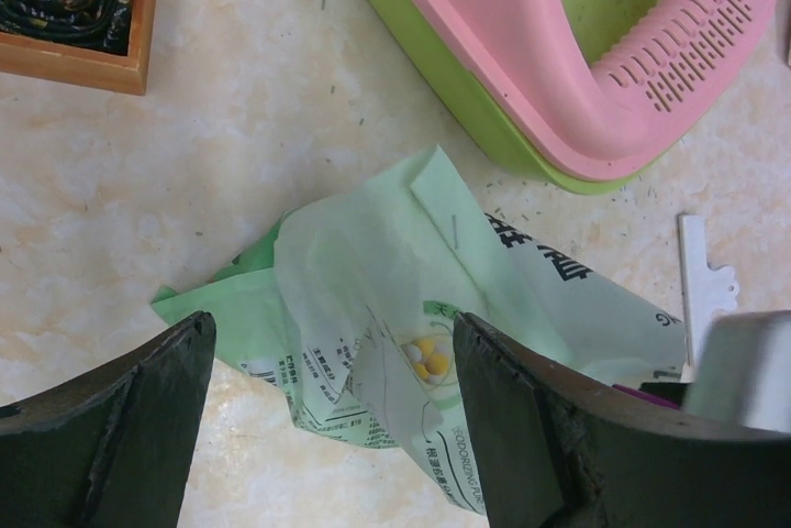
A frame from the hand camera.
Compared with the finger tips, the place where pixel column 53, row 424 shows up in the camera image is lower.
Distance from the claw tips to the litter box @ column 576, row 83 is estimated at 22.9 cm.
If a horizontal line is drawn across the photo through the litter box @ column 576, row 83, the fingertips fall below it.
